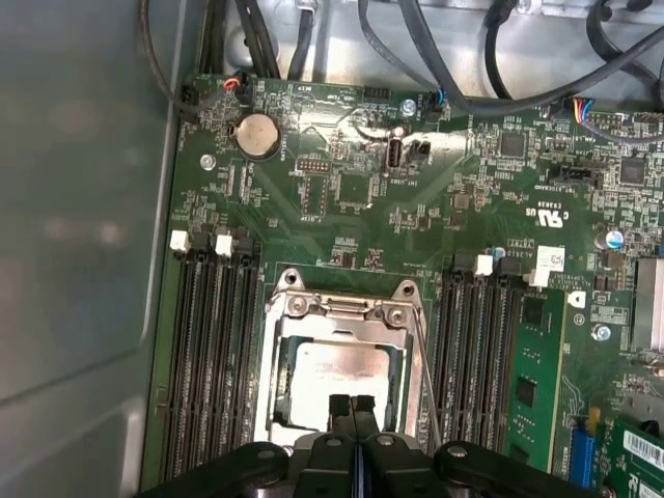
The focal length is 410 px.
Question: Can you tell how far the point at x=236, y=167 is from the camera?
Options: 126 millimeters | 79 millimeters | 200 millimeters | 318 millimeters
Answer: 200 millimeters

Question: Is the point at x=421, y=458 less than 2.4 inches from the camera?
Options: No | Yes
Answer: No

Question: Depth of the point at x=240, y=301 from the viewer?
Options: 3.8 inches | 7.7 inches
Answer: 7.7 inches

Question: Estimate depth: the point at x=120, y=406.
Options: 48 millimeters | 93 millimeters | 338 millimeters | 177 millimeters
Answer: 177 millimeters

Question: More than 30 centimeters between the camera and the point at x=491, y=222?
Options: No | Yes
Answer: No

